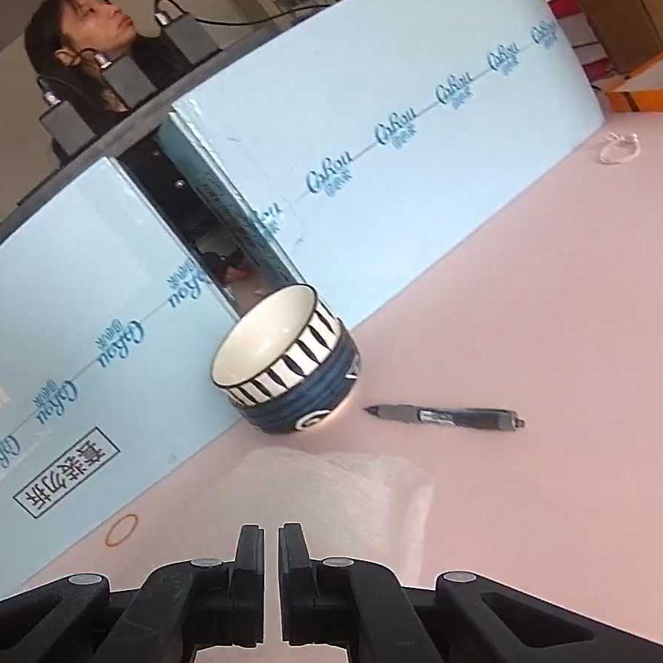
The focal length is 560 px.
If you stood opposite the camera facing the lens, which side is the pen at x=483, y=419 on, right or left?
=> Left.
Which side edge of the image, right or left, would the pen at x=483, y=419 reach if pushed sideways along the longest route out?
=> Left.
